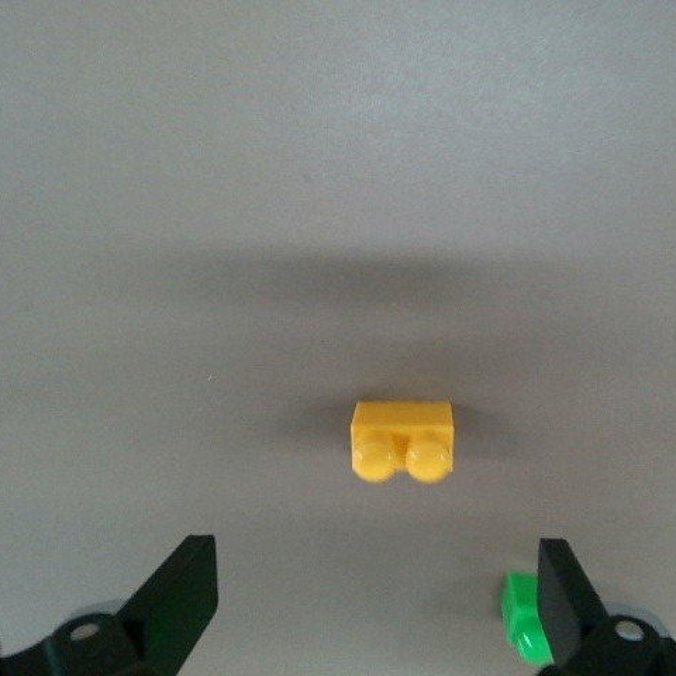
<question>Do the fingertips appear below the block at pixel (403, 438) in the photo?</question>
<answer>yes</answer>
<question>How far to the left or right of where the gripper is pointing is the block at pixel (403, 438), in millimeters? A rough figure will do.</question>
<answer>4 right</answer>
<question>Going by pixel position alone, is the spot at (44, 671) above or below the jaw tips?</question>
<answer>below</answer>
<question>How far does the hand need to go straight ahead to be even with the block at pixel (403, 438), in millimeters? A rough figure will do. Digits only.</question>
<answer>163</answer>
